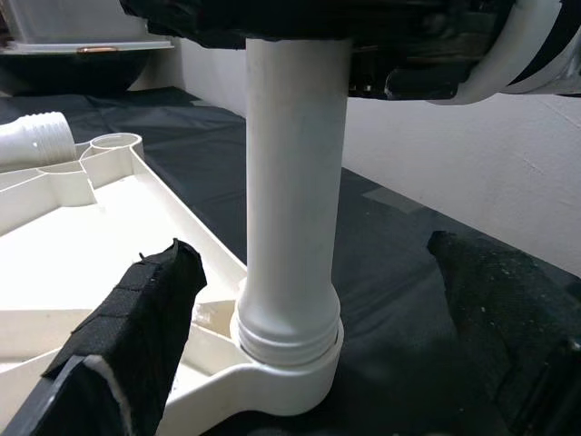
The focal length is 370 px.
Does the camera see the corner socket near [289, 364] from a shorter distance than the spot at pixel [546, 323]? (Y/N) Answer: N
Quick one: depth of the spot at pixel [507, 381] in millimetres? Answer: 71 mm
Give me the range from the camera to the spot at pixel [61, 200]. [millimetres] Answer: 350 mm
Would the spot at pixel [177, 251] be more than 53 mm from the camera in this shot? (Y/N) Answer: Y
How far does the camera sit from the spot at pixel [507, 332] in millimetres? Answer: 72 mm
camera-to-spot at pixel [314, 62] minus camera-to-spot at pixel [549, 366] in millimetres? Answer: 56 mm
Say how far the corner socket near [289, 364] is from the spot at pixel [549, 366]. [millimetres] Answer: 124 mm
